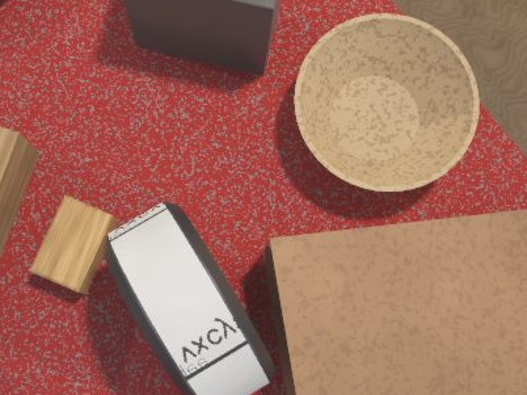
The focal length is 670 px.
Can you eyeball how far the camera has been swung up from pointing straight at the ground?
12 degrees
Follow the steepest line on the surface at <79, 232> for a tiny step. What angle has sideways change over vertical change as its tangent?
90 degrees
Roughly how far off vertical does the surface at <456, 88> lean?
33 degrees
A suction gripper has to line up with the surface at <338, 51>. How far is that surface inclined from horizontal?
55 degrees
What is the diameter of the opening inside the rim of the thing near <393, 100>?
7.7cm
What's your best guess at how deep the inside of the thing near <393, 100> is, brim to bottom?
2.4cm
